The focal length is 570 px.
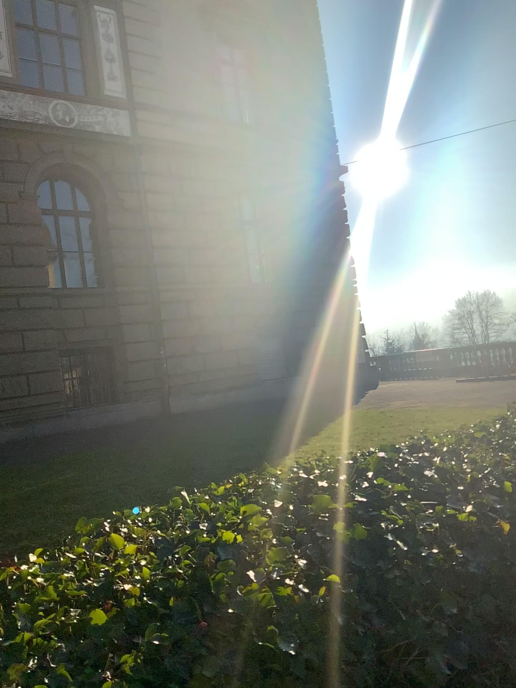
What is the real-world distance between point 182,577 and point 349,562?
1.34 feet

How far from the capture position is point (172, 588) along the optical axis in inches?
46.0

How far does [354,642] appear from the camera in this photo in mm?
1170

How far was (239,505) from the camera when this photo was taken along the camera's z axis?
5.50 ft

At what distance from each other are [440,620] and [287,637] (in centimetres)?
36

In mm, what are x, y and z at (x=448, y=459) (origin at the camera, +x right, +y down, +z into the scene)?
(674, 432, 1997)

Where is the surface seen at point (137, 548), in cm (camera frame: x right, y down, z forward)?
(-29, 52, 139)

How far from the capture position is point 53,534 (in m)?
3.85

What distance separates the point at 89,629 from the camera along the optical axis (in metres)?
1.03

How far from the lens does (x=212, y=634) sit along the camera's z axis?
1062 millimetres

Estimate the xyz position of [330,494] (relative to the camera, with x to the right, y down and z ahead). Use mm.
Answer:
(221, 473, 1703)

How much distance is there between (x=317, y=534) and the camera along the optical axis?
57.8 inches

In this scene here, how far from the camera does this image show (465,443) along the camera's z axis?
2.14m

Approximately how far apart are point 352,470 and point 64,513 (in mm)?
3113

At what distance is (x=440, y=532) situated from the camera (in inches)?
58.3
